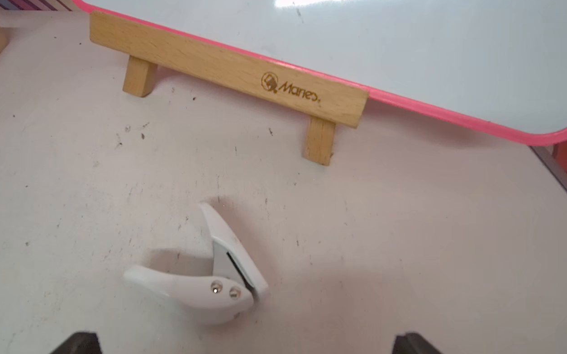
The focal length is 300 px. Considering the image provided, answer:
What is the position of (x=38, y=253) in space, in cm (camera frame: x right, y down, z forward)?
(-13.9, 4.0, 15.8)

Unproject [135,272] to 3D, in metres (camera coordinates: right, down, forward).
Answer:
(-0.072, 0.043, 0.139)

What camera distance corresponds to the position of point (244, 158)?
8.64 inches

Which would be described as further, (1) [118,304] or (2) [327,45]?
(2) [327,45]

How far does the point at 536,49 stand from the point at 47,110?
12.61 inches

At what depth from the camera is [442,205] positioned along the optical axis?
0.711 ft

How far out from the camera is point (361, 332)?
6.28 inches

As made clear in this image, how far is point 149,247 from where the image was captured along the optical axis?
0.17 meters

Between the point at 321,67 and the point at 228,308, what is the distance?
0.14 meters

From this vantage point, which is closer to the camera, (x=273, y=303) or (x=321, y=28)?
(x=273, y=303)

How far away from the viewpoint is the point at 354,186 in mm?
216

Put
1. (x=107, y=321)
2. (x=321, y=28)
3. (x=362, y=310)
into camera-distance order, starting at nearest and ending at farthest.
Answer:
(x=107, y=321), (x=362, y=310), (x=321, y=28)

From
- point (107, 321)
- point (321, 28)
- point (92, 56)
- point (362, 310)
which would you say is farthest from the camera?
point (92, 56)

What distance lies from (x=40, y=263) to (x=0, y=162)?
0.290 feet

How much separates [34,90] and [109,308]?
197 millimetres

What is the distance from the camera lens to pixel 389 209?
0.685ft

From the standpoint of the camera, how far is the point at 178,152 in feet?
0.70

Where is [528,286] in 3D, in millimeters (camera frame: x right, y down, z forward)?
(138, 58, 189)

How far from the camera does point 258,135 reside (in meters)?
0.23

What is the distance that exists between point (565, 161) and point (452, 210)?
190 millimetres

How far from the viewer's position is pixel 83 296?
14.9 centimetres

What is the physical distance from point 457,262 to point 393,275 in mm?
42

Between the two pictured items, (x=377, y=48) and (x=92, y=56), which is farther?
(x=92, y=56)
